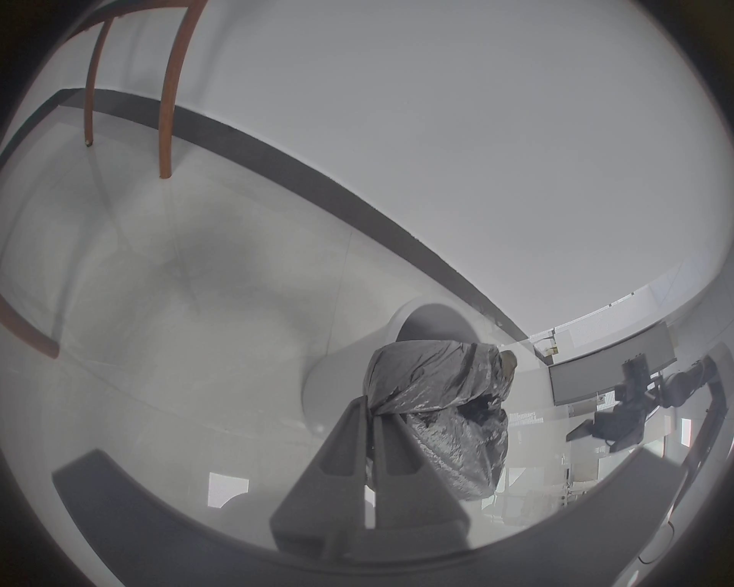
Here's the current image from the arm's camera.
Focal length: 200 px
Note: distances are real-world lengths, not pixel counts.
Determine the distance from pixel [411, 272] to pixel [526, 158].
Roughly 47.2 centimeters.

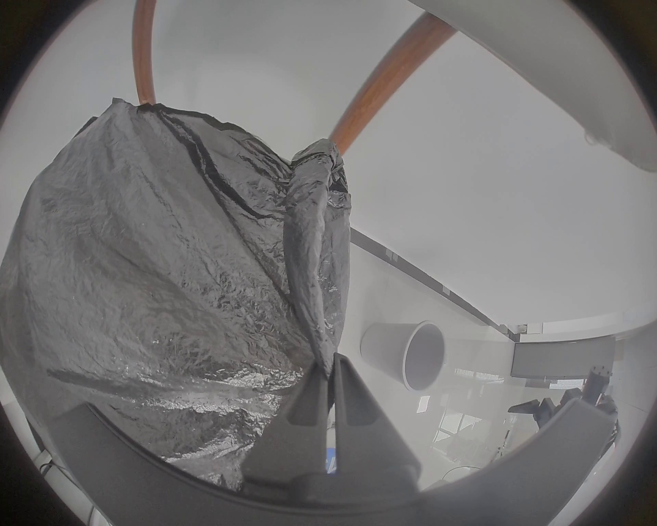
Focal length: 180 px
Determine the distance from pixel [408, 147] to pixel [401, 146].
Roughly 1.4 centimeters.

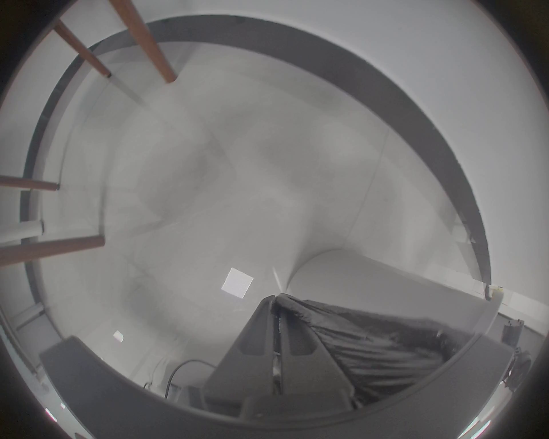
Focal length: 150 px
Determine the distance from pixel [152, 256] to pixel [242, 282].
Roughly 20.0 centimeters.

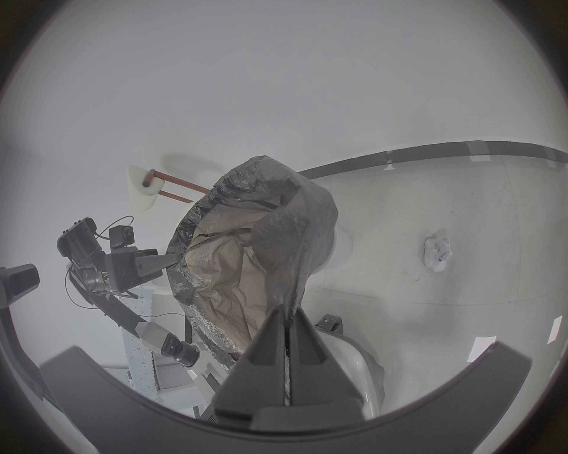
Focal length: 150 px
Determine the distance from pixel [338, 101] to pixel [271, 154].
Roughly 35.6 centimeters.

